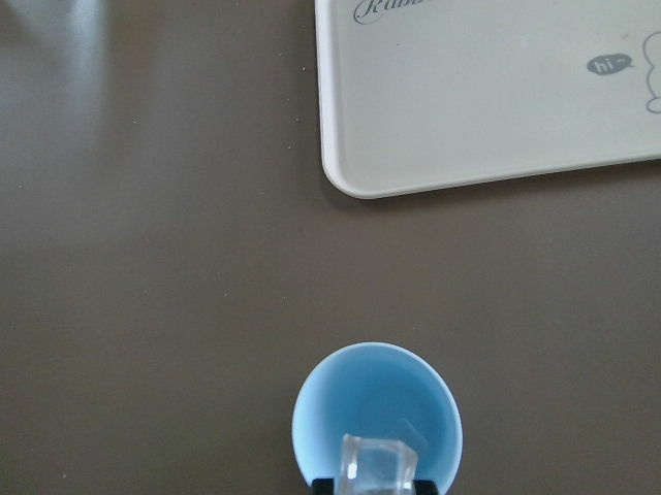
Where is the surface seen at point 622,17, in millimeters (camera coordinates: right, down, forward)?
(205, -162, 335)

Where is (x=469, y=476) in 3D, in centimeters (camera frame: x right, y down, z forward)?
(7.8, 13.2, 27.1)

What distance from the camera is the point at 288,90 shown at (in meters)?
0.386

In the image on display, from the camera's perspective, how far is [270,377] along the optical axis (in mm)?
316

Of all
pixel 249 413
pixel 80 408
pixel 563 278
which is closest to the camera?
pixel 563 278

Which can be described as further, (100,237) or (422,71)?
(100,237)

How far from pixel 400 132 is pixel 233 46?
175 mm

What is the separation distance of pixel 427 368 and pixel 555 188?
16.7 centimetres

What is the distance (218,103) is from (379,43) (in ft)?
0.460

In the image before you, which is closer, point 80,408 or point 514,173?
point 514,173

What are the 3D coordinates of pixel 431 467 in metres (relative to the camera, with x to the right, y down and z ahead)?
(0.050, 0.111, 0.239)

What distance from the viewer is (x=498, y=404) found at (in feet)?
0.915

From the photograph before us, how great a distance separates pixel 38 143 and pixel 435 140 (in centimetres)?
35.5

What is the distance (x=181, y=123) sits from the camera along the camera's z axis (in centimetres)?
40.2

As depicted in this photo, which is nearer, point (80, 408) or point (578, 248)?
point (578, 248)

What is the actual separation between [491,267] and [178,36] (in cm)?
34.2

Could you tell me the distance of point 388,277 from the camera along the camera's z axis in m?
0.318

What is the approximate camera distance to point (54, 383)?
13.93 inches

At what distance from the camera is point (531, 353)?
0.283 m

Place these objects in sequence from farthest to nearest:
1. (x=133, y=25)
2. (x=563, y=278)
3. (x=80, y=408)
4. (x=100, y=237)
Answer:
1. (x=133, y=25)
2. (x=100, y=237)
3. (x=80, y=408)
4. (x=563, y=278)

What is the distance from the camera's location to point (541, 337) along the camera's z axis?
0.285 metres

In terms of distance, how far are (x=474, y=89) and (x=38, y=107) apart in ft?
1.295

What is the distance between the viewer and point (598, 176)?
30.6 centimetres
